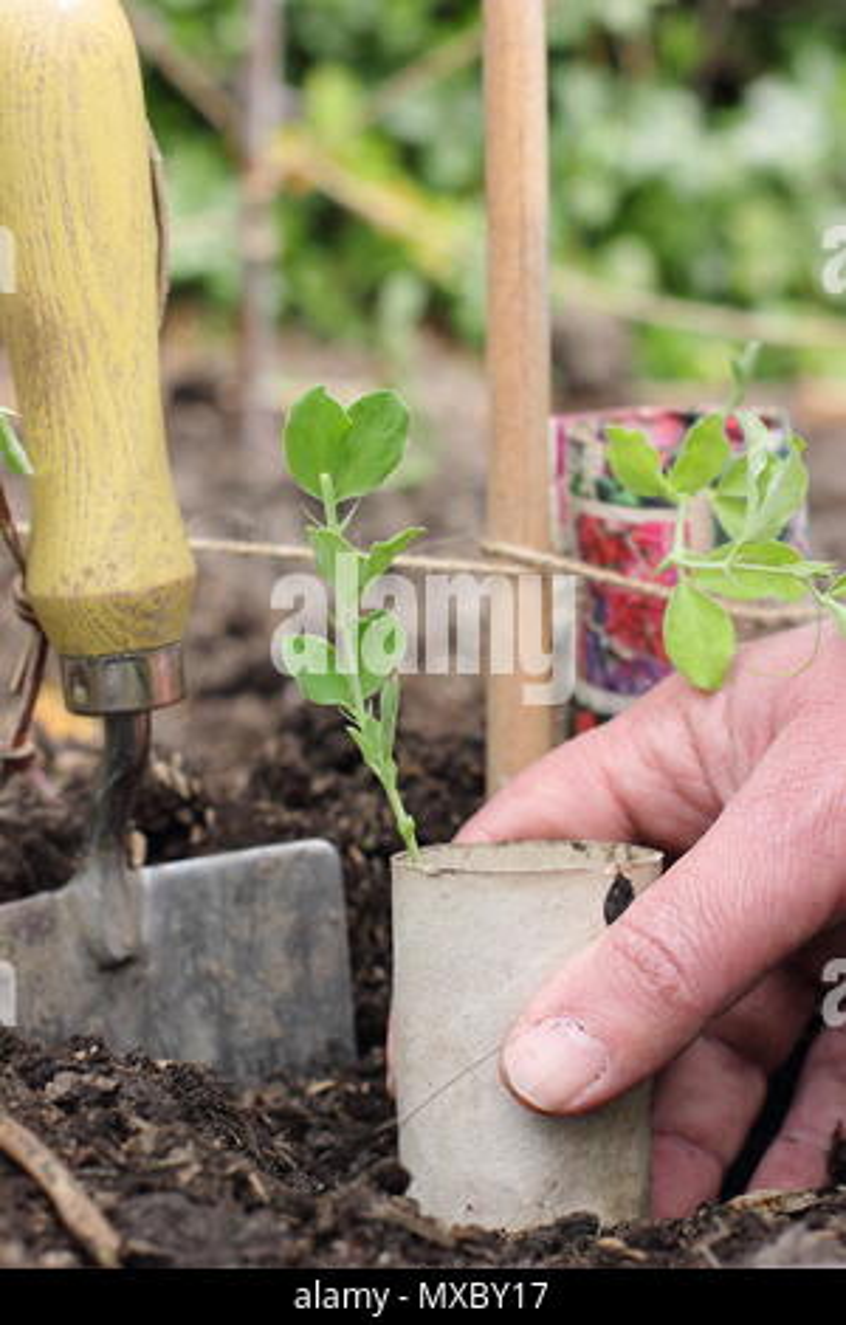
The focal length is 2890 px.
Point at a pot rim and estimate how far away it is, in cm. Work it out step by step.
Location: (528, 858)
Endpoints: (393, 861), (661, 852)
Apparent span = sqrt((661 - 393)^2 + (861 - 852)^2) = 268 px
True span: about 4.8 cm
Depth = focal length * true span / apparent span = 2890 * 4.8 / 268 = 51.8 cm
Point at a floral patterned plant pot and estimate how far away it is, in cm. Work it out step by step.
Location: (627, 551)
Endpoints: (602, 720), (644, 410)
Apparent span = sqrt((644 - 602)^2 + (720 - 410)^2) = 313 px
True span: about 6.8 cm
Depth = focal length * true span / apparent span = 2890 * 6.8 / 313 = 62.8 cm
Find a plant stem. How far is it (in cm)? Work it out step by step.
Location: (351, 663)
Endpoints: (322, 475), (415, 861)
Apparent span = sqrt((415 - 322)^2 + (861 - 475)^2) = 397 px
True span: about 7.0 cm
Depth = focal length * true span / apparent span = 2890 * 7.0 / 397 = 51.0 cm
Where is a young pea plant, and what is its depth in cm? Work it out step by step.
Location: (345, 568)
Endpoints: (339, 404), (413, 855)
Apparent span = sqrt((413 - 339)^2 + (855 - 404)^2) = 457 px
True span: about 8.0 cm
Depth = focal length * true span / apparent span = 2890 * 8.0 / 457 = 50.6 cm
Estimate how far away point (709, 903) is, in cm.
50.1
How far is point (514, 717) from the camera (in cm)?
61.7
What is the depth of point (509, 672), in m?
0.611
